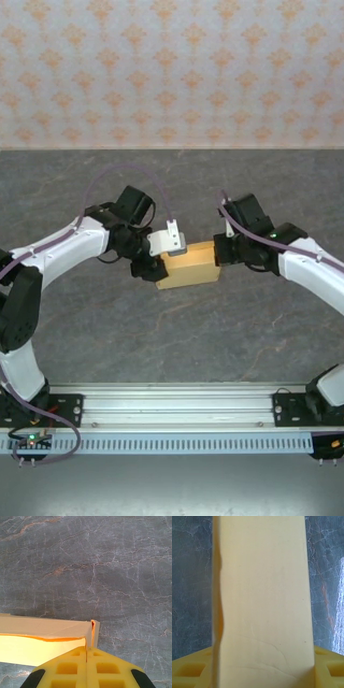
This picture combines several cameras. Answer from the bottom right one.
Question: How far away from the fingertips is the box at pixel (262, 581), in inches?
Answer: Roughly 1.8 in

